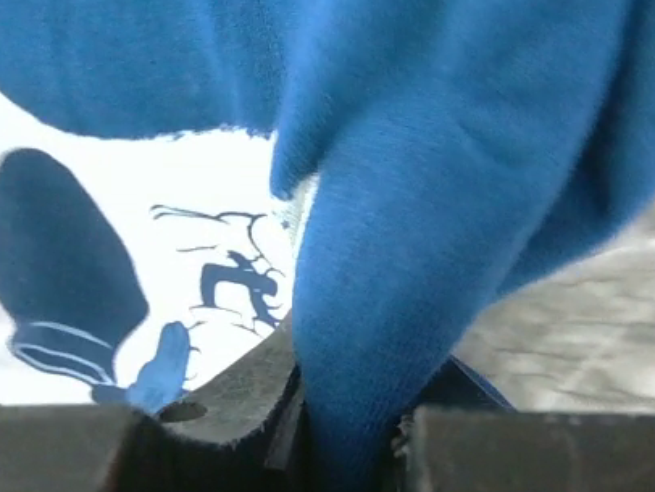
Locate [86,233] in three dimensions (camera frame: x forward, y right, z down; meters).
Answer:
(0.191, -0.070, -0.004)

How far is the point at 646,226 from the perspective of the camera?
0.133 meters

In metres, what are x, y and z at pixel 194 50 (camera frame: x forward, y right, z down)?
(0.148, -0.031, -0.045)

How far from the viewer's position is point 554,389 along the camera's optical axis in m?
0.165

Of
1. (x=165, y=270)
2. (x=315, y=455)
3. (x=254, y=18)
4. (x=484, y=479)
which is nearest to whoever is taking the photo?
(x=484, y=479)

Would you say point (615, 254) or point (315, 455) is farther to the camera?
point (615, 254)

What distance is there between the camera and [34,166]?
18.5cm

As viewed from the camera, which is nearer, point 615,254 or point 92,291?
point 615,254

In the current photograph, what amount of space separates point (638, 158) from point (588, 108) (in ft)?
0.060

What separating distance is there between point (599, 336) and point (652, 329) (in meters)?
0.013

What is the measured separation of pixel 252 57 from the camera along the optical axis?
5.62 inches

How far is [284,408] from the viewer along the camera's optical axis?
7.8 cm

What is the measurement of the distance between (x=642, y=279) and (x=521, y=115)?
58 mm

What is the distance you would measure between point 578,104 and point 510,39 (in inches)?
0.68

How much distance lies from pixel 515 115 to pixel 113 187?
117 millimetres

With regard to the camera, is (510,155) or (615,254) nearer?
(510,155)

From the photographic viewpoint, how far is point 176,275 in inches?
7.39

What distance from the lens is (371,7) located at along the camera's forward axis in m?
0.110

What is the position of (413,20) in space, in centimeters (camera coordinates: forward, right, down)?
(10.9, 1.5, -4.0)

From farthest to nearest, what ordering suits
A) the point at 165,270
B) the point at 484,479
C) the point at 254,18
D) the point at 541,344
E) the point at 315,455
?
1. the point at 165,270
2. the point at 541,344
3. the point at 254,18
4. the point at 315,455
5. the point at 484,479

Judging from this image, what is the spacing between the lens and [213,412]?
0.250ft

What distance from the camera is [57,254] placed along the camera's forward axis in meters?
0.199

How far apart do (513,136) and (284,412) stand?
6.2 cm
